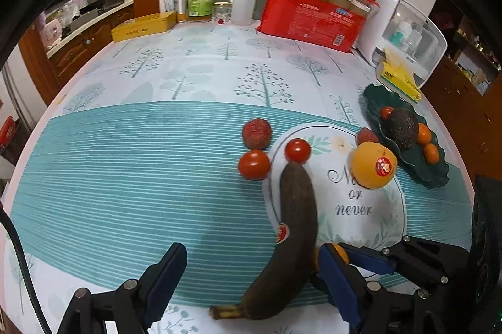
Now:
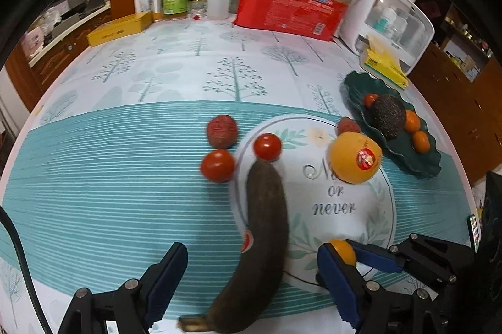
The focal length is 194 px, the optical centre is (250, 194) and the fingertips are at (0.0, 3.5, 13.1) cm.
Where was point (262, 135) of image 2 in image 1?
[293, 140]
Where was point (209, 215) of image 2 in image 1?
[244, 209]
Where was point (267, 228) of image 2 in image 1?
[300, 223]
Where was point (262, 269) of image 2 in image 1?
[296, 260]
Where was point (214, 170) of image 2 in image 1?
[250, 168]
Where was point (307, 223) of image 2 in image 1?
[330, 222]
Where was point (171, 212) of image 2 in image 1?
[208, 205]
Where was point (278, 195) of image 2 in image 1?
[310, 194]
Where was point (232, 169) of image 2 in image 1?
[268, 168]
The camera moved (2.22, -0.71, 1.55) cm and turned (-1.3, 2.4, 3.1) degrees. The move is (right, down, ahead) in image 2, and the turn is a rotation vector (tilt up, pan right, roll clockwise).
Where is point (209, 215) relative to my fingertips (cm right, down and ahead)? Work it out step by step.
In image 1: (244, 209)
Lens distortion: small
Corrected for the turn = (244, 209) rotated by (1.3, -2.4, -3.1) degrees = (237, 205)
Disparity in x = 237 - 209 = 28 px
Pixels from centre = 237 - 250 = -13 px
Depth = (focal length × move right - pixels from centre × move ahead) / disparity = (194 × 2.22 - (-13) × 1.55) / 28 = (430.68 - (-20.15)) / 28 = 450.83 / 28 = 16.1 cm
Right of the camera = (x - centre x) × depth / focal length = (209 - 250) × 16.1 / 194 = -3.4 cm
Down from the camera = (y - centre y) × depth / focal length = (215 - 194) × 16.1 / 194 = 1.7 cm
Offset = (right, down, depth) - fingertips = (-3.4, 1.7, 16.1) - (0.0, 3.5, 13.1) = (-3.4, -1.8, 3.0) cm
Would the fingertips close on that exact spot? no
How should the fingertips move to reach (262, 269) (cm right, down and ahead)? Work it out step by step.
In image 1: (296, 260)
Lens distortion: too large to triangulate
Estimated depth ≈ 11.5 cm
Right of the camera ≈ 0.8 cm
Down from the camera ≈ 4.7 cm
Offset = (right, down, depth) - fingertips = (0.8, 4.7, 11.5) - (0.0, 3.5, 13.1) = (0.8, 1.2, -1.6) cm
Would the fingertips close on that exact spot? yes
